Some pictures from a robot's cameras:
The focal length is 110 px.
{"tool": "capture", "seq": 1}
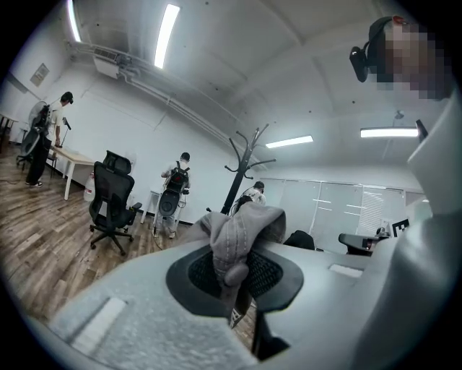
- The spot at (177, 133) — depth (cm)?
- 272 centimeters
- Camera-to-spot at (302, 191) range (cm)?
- 287 centimeters
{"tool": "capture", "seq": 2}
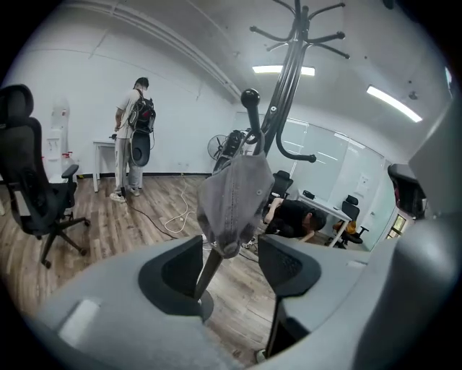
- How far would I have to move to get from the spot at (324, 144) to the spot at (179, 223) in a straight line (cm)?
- 345 centimeters
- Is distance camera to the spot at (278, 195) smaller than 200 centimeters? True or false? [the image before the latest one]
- false
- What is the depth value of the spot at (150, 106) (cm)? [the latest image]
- 108 centimeters
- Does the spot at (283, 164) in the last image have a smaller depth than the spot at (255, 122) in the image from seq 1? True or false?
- true
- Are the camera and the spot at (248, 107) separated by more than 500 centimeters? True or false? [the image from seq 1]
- false
